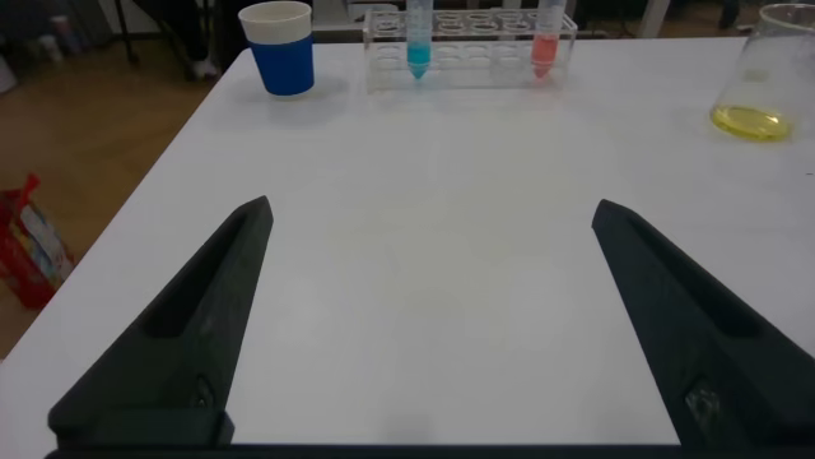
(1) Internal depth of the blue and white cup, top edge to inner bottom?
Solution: approximately 3.2 in
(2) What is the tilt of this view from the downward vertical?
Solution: approximately 46°
